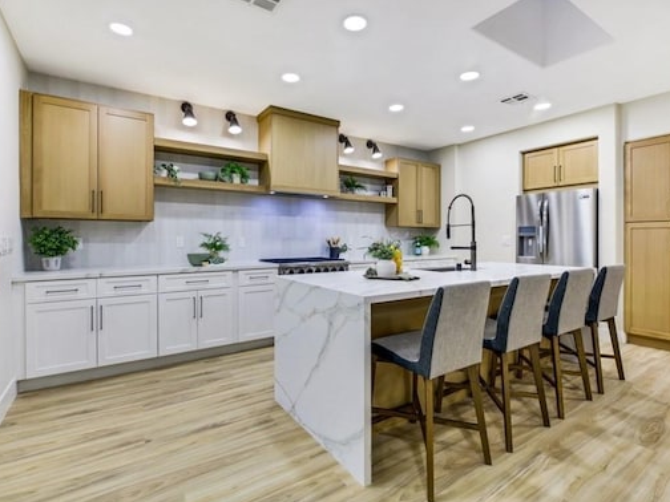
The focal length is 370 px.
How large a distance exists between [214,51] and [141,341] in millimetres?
2522

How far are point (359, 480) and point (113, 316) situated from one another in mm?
2461

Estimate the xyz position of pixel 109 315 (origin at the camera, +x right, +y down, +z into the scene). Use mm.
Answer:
(-1889, 536, 3157)

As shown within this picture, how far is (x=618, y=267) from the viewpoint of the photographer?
2.92 m

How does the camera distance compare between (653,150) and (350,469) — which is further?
(653,150)

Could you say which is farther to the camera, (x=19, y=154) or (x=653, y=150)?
(x=653, y=150)

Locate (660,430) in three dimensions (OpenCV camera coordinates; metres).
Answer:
(1.96, 1.08, 2.29)

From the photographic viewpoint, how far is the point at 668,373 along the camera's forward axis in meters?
3.24

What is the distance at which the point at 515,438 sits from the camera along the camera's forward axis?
2.21 m

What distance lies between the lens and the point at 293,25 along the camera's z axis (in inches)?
99.7

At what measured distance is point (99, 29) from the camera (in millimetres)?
2589

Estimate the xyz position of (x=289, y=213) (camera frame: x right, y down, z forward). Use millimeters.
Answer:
(-586, -491, 4753)

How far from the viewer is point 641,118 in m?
3.94

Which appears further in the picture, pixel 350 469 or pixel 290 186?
pixel 290 186

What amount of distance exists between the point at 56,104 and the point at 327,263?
2.93 meters

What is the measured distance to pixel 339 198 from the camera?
197 inches

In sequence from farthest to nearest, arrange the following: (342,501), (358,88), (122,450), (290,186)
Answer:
1. (290,186)
2. (358,88)
3. (122,450)
4. (342,501)

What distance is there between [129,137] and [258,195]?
4.91 ft

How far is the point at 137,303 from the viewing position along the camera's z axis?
3282 millimetres

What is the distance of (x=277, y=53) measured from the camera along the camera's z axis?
293cm

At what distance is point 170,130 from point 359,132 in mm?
2470

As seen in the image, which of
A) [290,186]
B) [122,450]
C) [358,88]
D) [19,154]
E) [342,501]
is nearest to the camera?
[342,501]

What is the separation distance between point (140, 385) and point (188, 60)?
2692 mm
